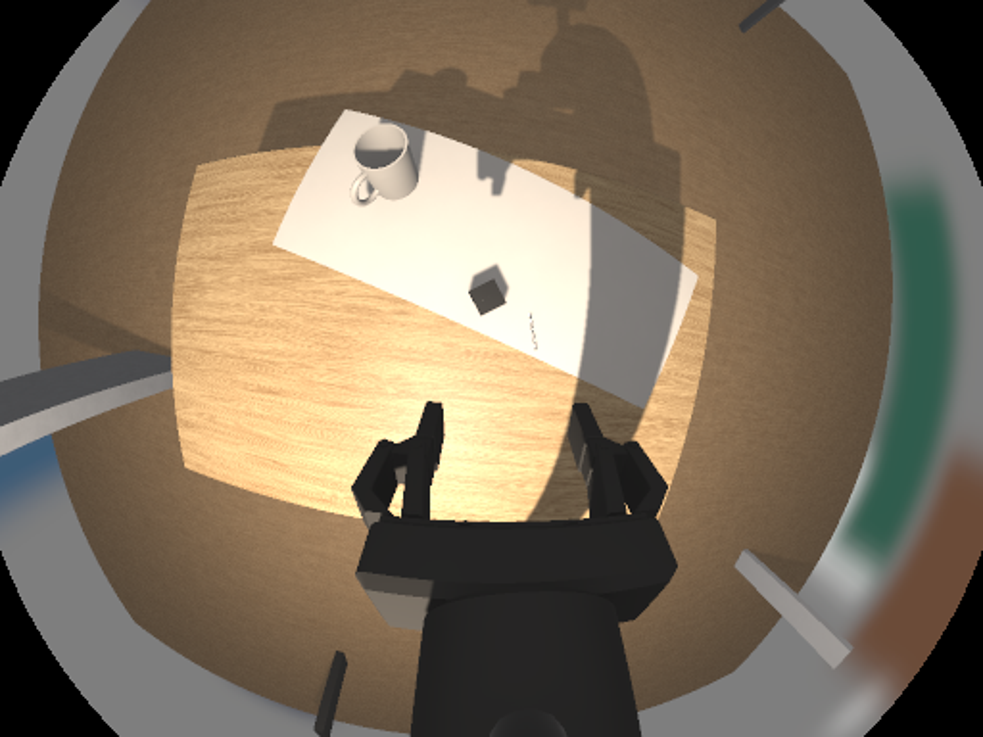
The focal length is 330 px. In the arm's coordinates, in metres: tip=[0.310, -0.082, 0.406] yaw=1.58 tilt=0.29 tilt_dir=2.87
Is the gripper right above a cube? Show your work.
Cube: pixel (486, 296)
Spot straight below the gripper: (479, 352)
Error right in the image ≈ 0.007 m
Error up in the image ≈ 0.081 m
Image right, in the arm's axes = (cos(yaw), sin(yaw)) = (cos(1.58), sin(1.58)) = (-0.009, 1.000)
Image up, in the arm's axes = (-sin(yaw), cos(yaw)) = (-1.000, -0.009)
Move = error right × image right + error up × image up = 0.007 × (-0.009, 1.000) + 0.081 × (-1.000, -0.009) = (-0.081, 0.006) m
New position = tip + move = (0.310, -0.082) + (-0.081, 0.006) = (0.229, -0.076) m
Length of the move = √((-0.081)² + 0.006²) = 0.081 m
Lined up (within 0.02 m)? 0.081 ≥ 0.02, so no
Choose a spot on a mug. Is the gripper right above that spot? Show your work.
Mug: pixel (383, 152)
Spot straight below the gripper: (479, 352)
Error right in the image ≈ -0.145 m
Error up in the image ≈ 0.296 m
Image right, in the arm's axes = (cos(yaw), sin(yaw)) = (cos(1.58), sin(1.58)) = (-0.009, 1.000)
Image up, in the arm's axes = (-sin(yaw), cos(yaw)) = (-1.000, -0.009)
Move = error right × image right + error up × image up = -0.145 × (-0.009, 1.000) + 0.296 × (-1.000, -0.009) = (-0.295, -0.148) m
New position = tip + move = (0.310, -0.082) + (-0.295, -0.148) = (0.015, -0.230) m
Length of the move = √((-0.295)² + (-0.148)²) = 0.330 m
Lined up (within 0.02 m)? 0.330 ≥ 0.02, so no
